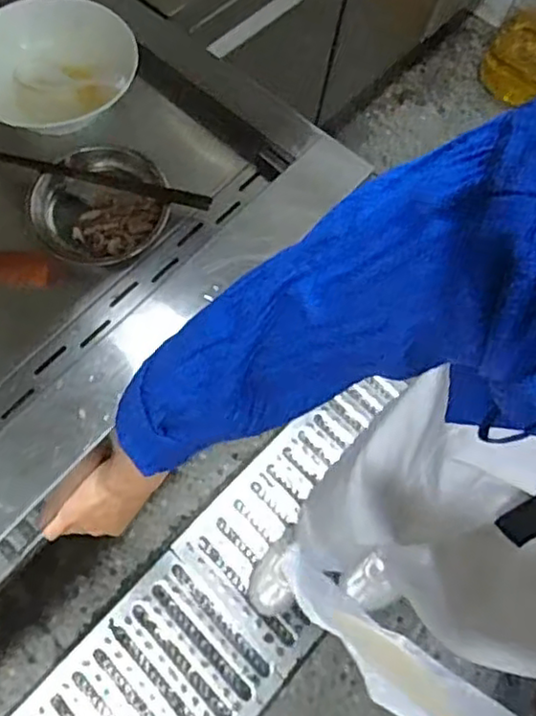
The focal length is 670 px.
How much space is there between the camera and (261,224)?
67.6 cm

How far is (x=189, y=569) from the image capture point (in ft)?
4.24

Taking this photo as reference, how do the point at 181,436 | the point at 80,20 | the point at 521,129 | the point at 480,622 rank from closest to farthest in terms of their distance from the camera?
the point at 521,129 < the point at 181,436 < the point at 80,20 < the point at 480,622

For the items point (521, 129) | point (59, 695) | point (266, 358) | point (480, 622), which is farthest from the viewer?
point (59, 695)

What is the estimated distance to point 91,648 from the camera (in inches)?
48.82

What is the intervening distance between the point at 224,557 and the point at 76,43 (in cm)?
93.8

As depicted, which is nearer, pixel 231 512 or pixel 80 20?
pixel 80 20

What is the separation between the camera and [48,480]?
573mm

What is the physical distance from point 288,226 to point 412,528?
377 millimetres

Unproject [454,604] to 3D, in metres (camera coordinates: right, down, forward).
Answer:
(0.211, 0.276, 0.849)

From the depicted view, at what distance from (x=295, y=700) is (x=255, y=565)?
21.6 centimetres

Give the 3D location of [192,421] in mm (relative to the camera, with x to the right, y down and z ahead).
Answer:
(-53, 41, 469)

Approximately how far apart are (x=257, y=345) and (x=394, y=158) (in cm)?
145.3

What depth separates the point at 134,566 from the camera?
128.7 cm

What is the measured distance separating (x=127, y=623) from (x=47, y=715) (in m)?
0.19

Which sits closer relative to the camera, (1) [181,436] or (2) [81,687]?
(1) [181,436]

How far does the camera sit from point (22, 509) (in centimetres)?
56.6

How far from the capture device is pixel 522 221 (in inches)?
8.54

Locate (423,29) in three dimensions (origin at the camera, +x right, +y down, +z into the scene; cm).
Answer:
(38.7, -81.8, 159.2)

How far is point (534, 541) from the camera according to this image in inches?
27.78

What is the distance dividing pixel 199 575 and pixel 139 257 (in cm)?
77.6

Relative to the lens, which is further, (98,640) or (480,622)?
(98,640)

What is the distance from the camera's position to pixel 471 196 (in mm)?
230
